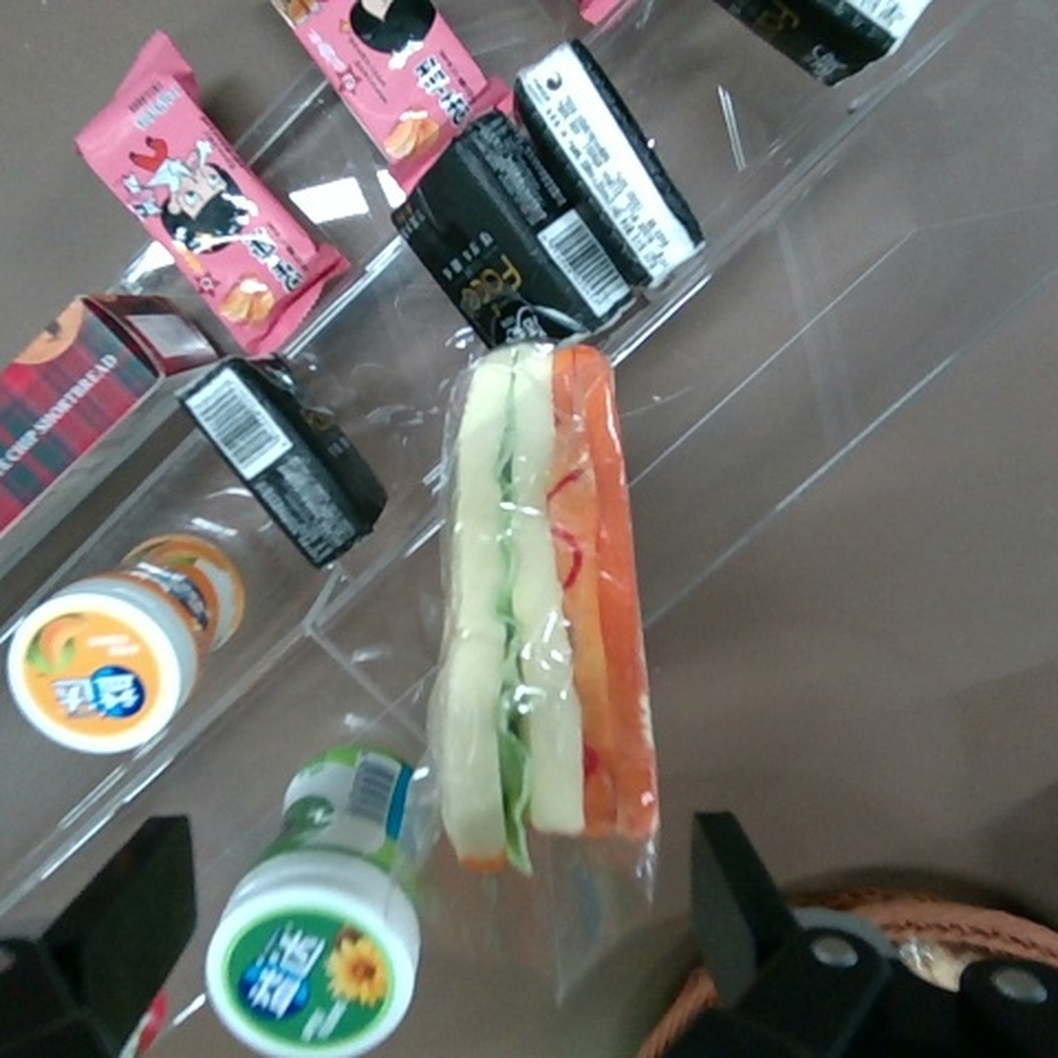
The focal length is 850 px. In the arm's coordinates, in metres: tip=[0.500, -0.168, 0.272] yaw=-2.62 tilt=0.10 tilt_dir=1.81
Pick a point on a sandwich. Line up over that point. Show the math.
Sandwich: at (538, 605)
Spot straight below the gripper: (466, 724)
Error right in the image ~ 0.018 m
Error up in the image ~ 0.021 m
Image right, in the arm's axes = (cos(yaw), sin(yaw)) = (cos(-2.62), sin(-2.62)) = (-0.867, -0.498)
Image up, in the arm's axes = (-sin(yaw), cos(yaw)) = (0.498, -0.867)
Move = error right * image right + error up * image up = 0.018 * (-0.867, -0.498) + 0.021 * (0.498, -0.867) = (-0.005, -0.027) m
New position = tip + move = (0.500, -0.168) + (-0.005, -0.027) = (0.495, -0.195) m
Length of the move = sqrt((-0.005)**2 + (-0.027)**2) = 0.027 m
Lined up to begin with (within 0.02 m)? 0.027 >= 0.02, so no
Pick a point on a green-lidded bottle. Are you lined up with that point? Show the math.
Green-lidded bottle: at (320, 948)
Spot straight below the gripper: (466, 724)
Error right in the image ~ -0.041 m
Error up in the image ~ -0.067 m
Image right, in the arm's axes = (cos(yaw), sin(yaw)) = (cos(-2.62), sin(-2.62)) = (-0.867, -0.498)
Image up, in the arm's axes = (-sin(yaw), cos(yaw)) = (0.498, -0.867)
Move = error right * image right + error up * image up = -0.041 * (-0.867, -0.498) + (-0.067) * (0.498, -0.867) = (0.002, 0.079) m
New position = tip + move = (0.500, -0.168) + (0.002, 0.079) = (0.502, -0.089) m
Length of the move = sqrt(0.002**2 + 0.079**2) = 0.079 m
Lined up (within 0.02 m)? 0.079 >= 0.02, so no
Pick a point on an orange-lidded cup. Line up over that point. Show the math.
Orange-lidded cup: at (102, 662)
Spot straight below the gripper: (466, 724)
Error right in the image ~ -0.120 m
Error up in the image ~ -0.010 m (as if seen from straight overhead; perspective puts the point's pixel above the landing spot)
Image right, in the arm's axes = (cos(yaw), sin(yaw)) = (cos(-2.62), sin(-2.62)) = (-0.867, -0.498)
Image up, in the arm's axes = (-sin(yaw), cos(yaw)) = (0.498, -0.867)
Move = error right * image right + error up * image up = -0.120 * (-0.867, -0.498) + (-0.010) * (0.498, -0.867) = (0.099, 0.068) m
New position = tip + move = (0.500, -0.168) + (0.099, 0.068) = (0.599, -0.100) m
Length of the move = sqrt(0.099**2 + 0.068**2) = 0.120 m
Lined up to begin with (within 0.02 m)? 0.120 >= 0.02, so no
